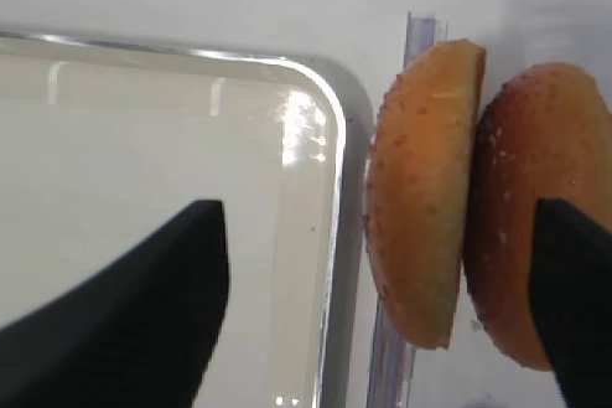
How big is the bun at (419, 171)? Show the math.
True size ≈ 8.0 cm
Edge pixels: (400, 332), (434, 46)
Size in the image = √((434 − 400)² + (332 − 46)²) = 288 px
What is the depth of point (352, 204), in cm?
25.6
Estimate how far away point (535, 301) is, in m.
0.12
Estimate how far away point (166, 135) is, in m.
0.27
